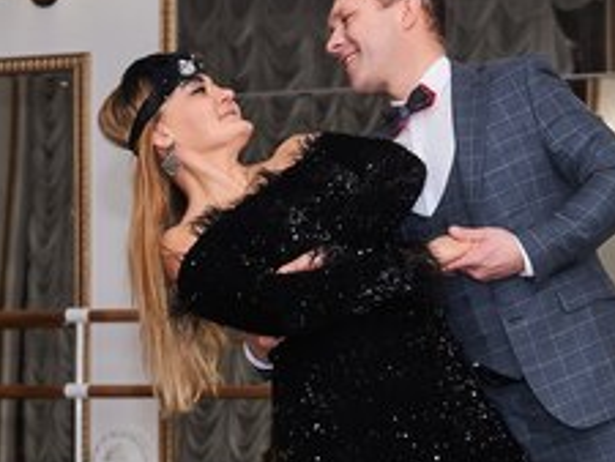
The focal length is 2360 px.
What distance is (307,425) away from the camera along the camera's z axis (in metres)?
3.74

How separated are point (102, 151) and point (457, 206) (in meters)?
5.25

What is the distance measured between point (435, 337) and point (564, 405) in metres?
0.25

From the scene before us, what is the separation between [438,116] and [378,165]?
163 millimetres

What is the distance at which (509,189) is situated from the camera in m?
3.66

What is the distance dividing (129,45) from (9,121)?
0.59 meters

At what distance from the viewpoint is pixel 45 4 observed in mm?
9031

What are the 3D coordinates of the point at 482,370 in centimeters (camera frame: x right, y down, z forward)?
(27, 22, 369)

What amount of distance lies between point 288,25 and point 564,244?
5189mm

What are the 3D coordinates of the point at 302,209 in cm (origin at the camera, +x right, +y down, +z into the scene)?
(-1, -3, 366)

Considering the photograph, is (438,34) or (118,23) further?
(118,23)

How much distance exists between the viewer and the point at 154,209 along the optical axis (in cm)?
379

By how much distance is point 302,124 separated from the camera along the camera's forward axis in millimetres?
8580

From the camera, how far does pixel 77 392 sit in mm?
8654

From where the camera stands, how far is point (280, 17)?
8.63 meters

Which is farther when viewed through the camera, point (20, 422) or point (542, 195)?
point (20, 422)

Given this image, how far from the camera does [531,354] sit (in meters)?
3.60

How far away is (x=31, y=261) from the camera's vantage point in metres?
9.03

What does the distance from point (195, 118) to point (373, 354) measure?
470mm

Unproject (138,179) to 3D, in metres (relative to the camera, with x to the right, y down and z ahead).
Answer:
(-0.27, -0.08, 3.79)
